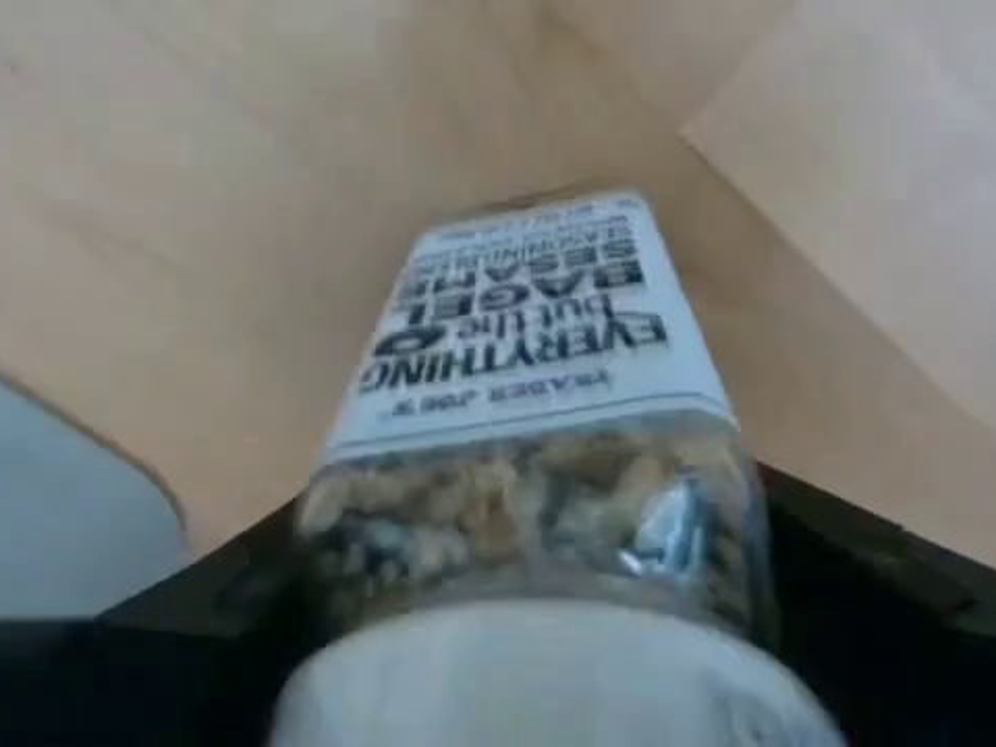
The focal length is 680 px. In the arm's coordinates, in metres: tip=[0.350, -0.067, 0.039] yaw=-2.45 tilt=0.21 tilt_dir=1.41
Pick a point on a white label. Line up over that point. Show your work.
White label: pixel (538, 335)
Going straight down, the gripper lands at: (555, 364)
Offset right in the image: about -0.002 m
Offset up in the image: about 0.031 m
Image right, in the arm's axes = (cos(yaw), sin(yaw)) = (cos(-2.45), sin(-2.45)) = (-0.770, -0.638)
Image up, in the arm's axes = (-sin(yaw), cos(yaw)) = (0.638, -0.770)
Move = offset right * image right + offset up * image up = -0.002 * (-0.770, -0.638) + 0.031 * (0.638, -0.770) = (0.021, -0.023) m
New position = tip + move = (0.350, -0.067) + (0.021, -0.023) = (0.371, -0.090) m
Distance to move = sqrt(0.021^2 + (-0.023)^2) = 0.031 m
Lined up to begin with (within 0.02 m)? 0.031 >= 0.02, so no
